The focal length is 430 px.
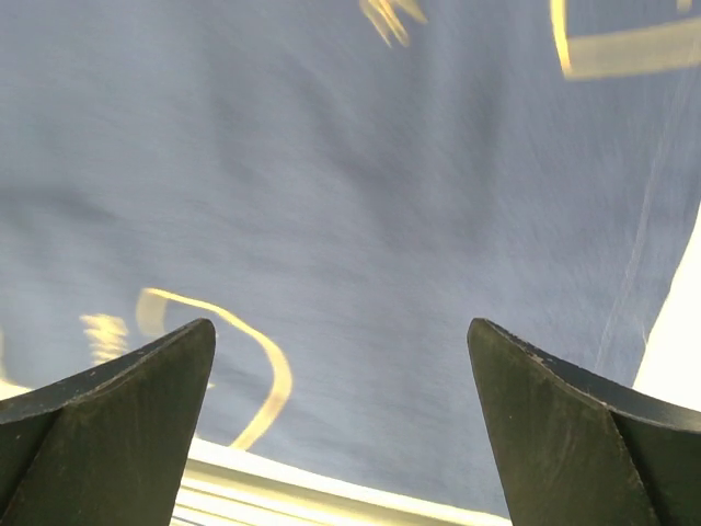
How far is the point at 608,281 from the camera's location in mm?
236

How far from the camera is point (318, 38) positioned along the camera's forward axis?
0.782 feet

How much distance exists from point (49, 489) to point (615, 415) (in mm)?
92

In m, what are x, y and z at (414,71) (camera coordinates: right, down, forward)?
(0.035, -0.105, 0.230)

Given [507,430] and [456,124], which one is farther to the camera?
[456,124]

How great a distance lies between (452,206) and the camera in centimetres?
24.9

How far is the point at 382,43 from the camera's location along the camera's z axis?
22.9 centimetres

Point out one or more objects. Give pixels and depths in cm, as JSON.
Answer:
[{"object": "mat", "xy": [329, 164], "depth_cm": 26.3}]

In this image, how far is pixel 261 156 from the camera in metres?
0.275

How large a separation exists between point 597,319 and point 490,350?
6.07 inches

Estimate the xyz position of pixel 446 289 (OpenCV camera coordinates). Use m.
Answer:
(0.060, 0.014, 0.268)

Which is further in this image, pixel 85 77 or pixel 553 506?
pixel 85 77

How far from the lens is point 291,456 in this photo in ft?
1.211

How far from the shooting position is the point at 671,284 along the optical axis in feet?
0.746

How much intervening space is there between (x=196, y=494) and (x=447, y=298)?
1.154 ft

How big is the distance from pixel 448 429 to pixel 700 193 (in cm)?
20.8

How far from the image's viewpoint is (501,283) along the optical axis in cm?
25.6

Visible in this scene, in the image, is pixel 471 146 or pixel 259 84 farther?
pixel 259 84
